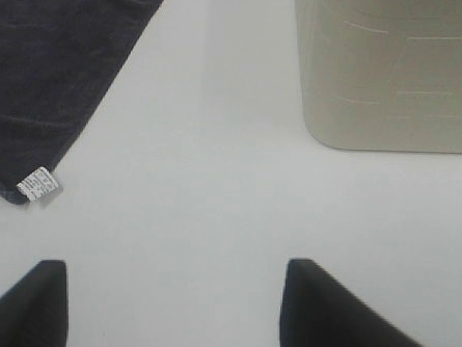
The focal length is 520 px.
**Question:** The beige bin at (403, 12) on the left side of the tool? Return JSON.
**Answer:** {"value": false}

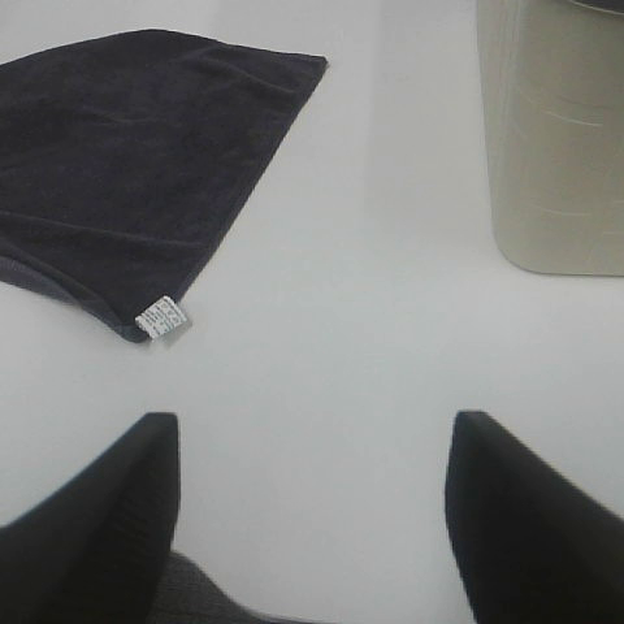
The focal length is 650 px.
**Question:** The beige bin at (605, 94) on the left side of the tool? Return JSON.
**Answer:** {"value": false}

